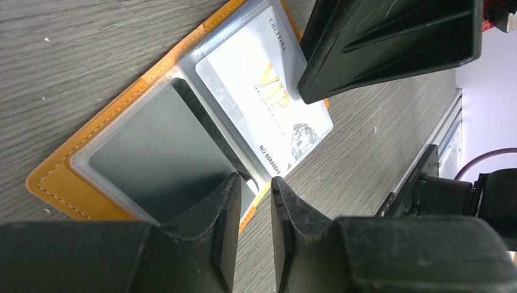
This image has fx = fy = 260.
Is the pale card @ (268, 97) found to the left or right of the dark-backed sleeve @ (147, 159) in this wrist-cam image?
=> right
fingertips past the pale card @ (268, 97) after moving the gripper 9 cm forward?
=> yes
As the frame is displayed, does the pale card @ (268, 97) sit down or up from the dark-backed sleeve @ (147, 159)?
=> up
